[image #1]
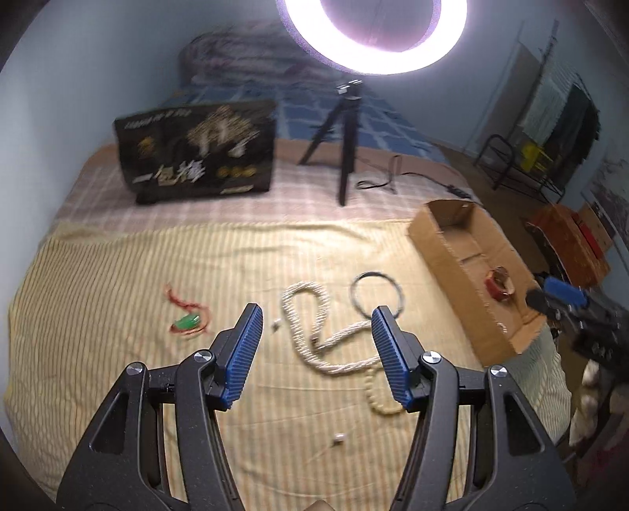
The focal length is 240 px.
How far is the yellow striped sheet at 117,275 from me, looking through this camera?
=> I'd estimate 0.224 m.
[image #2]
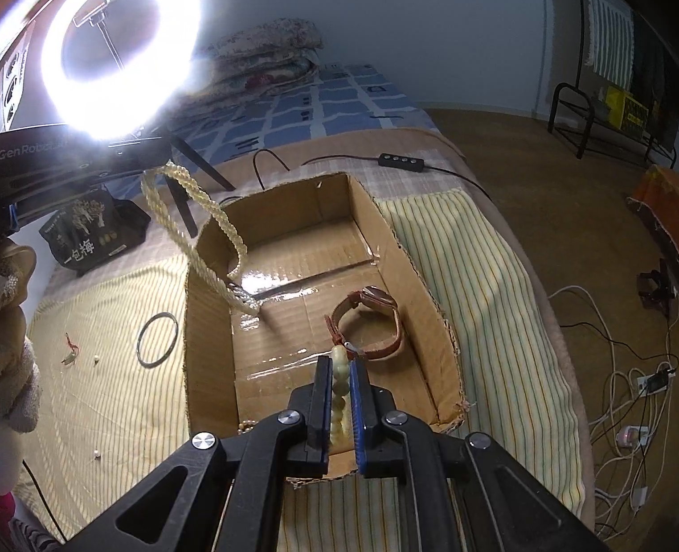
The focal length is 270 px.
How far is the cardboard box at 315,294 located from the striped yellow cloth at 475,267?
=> Around 0.160 m.
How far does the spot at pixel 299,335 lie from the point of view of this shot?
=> About 0.235 m from the camera.
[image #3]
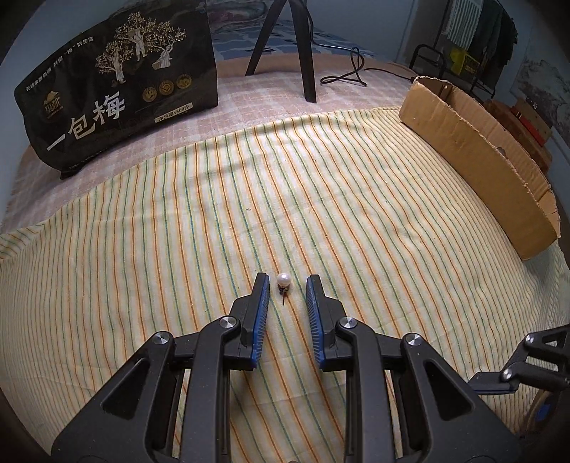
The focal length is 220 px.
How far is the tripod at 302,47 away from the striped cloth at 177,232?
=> I get 0.256 m.
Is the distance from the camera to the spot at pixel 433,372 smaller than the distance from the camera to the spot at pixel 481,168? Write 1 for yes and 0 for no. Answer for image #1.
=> 1
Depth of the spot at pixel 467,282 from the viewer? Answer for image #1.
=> About 0.257 m.
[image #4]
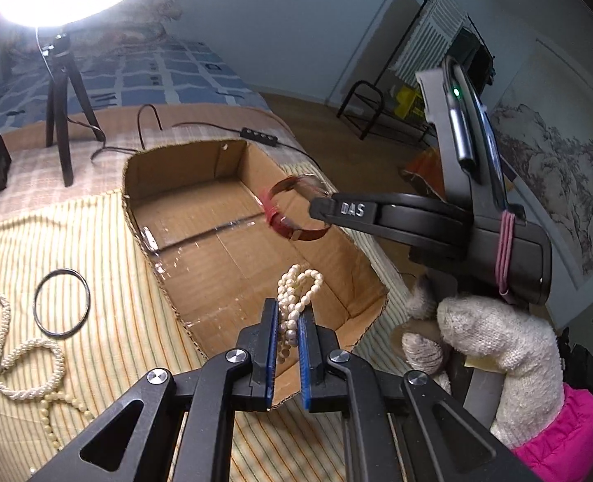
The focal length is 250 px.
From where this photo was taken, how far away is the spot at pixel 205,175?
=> It's 0.304 m away.
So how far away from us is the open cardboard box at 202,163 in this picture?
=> It's about 0.287 m away.
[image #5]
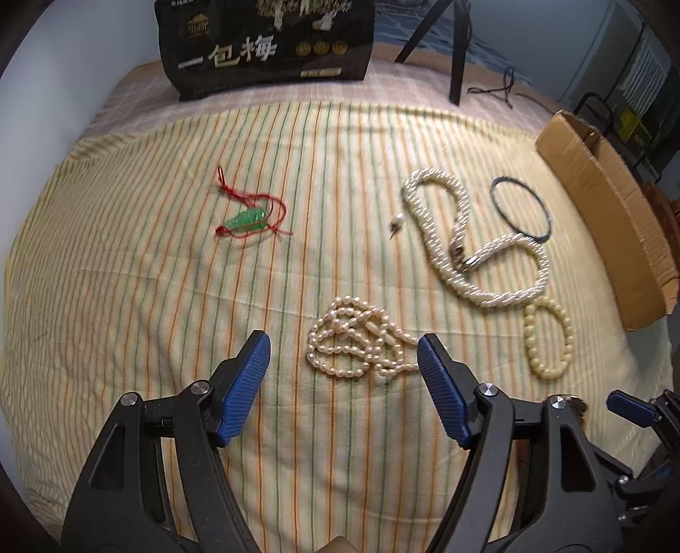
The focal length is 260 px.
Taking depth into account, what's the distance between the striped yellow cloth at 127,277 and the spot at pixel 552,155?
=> Approximately 0.420 m.
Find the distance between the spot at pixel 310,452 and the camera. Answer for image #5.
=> Roughly 0.106 m.
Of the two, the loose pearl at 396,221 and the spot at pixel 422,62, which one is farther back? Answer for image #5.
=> I think the spot at pixel 422,62.
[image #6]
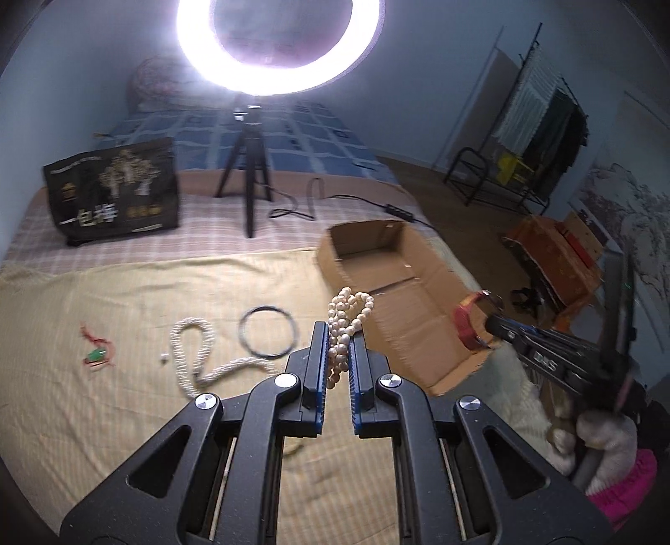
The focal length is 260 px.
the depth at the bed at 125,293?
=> Estimated at 0.249 m.
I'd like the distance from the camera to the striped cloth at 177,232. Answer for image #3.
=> The camera is 0.136 m from the striped cloth at 177,232.
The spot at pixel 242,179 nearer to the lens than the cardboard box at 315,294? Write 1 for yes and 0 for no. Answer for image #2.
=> 0
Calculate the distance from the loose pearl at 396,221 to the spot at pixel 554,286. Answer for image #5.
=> 0.140 m
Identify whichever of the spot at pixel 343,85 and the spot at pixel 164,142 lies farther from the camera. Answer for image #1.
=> The spot at pixel 343,85 is farther.
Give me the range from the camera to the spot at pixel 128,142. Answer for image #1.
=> The depth is 0.234 m.
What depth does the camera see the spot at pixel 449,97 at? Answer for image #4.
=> I'd estimate 0.085 m.
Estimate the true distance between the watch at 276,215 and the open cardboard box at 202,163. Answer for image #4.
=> Around 0.161 m, point to point.
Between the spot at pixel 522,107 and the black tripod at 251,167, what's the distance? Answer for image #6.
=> 2.041 m
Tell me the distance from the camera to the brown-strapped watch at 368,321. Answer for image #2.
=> I'd say 0.233 m.
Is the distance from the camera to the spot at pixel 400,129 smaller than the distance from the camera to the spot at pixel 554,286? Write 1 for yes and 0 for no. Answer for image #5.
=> 0
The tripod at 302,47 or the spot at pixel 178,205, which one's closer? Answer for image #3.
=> Should be the spot at pixel 178,205.
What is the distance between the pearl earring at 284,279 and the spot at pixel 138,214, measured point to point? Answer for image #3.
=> It comes to 0.117 m.
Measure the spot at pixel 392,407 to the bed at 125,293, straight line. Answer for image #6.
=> About 0.338 m apart.
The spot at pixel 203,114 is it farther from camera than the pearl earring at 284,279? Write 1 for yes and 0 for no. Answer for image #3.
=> 1
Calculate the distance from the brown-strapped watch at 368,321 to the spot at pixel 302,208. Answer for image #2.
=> About 0.148 m, straight-line.
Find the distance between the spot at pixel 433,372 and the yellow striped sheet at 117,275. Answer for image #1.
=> It comes to 0.324 m.
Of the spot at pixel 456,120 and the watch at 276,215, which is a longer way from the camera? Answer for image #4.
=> The watch at 276,215 is farther.
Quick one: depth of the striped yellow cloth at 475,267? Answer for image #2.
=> 0.249 m or so.
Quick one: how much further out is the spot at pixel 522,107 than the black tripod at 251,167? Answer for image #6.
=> 0.911 m farther.
